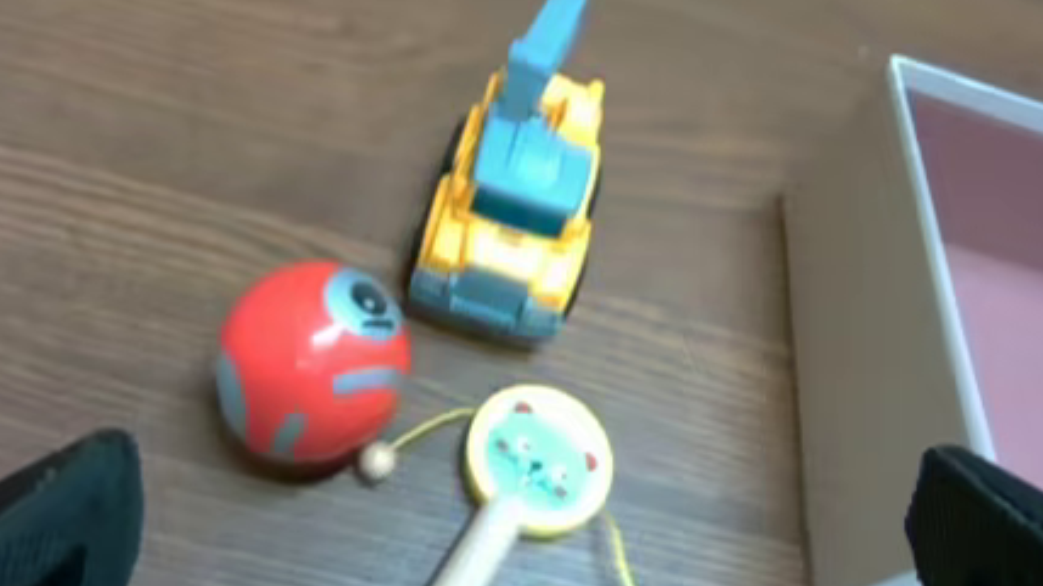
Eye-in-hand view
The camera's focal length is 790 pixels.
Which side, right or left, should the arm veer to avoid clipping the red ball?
Right
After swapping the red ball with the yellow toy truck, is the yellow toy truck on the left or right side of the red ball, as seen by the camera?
Left
